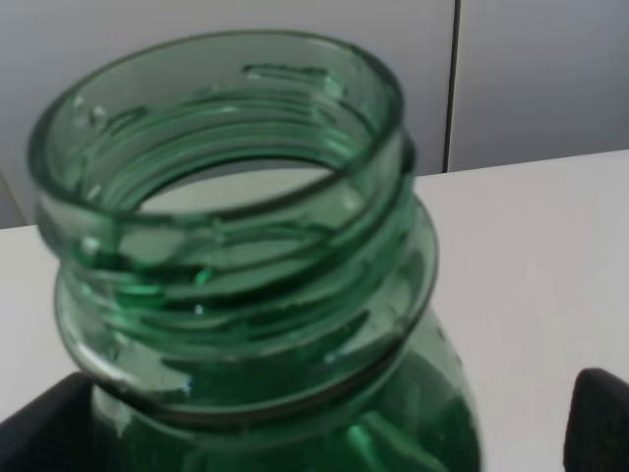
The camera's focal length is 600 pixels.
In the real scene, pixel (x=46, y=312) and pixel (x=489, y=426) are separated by 256 mm, point to point.
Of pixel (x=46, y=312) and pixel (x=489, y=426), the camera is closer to pixel (x=489, y=426).
